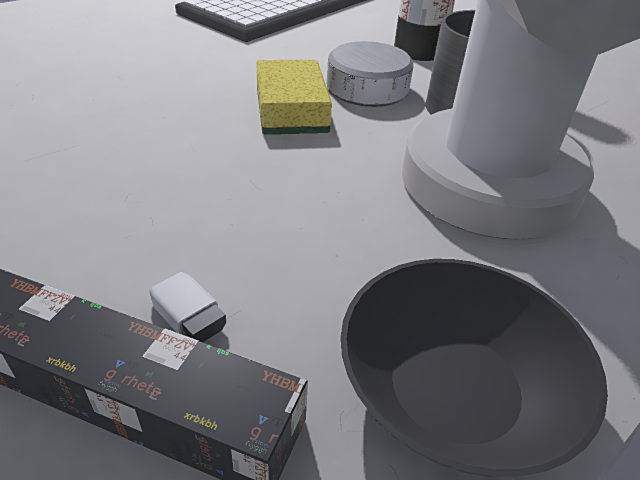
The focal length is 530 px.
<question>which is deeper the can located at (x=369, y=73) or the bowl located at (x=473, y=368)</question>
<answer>The can</answer>
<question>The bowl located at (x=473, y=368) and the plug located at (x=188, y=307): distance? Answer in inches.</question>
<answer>About 6.3 inches</answer>
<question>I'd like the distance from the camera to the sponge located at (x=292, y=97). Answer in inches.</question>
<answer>About 18.0 inches</answer>
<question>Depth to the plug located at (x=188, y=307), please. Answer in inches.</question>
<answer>About 11.6 inches</answer>
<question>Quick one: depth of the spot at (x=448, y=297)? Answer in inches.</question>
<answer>About 12.0 inches</answer>
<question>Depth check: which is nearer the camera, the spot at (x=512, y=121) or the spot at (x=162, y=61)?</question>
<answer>The spot at (x=512, y=121)</answer>
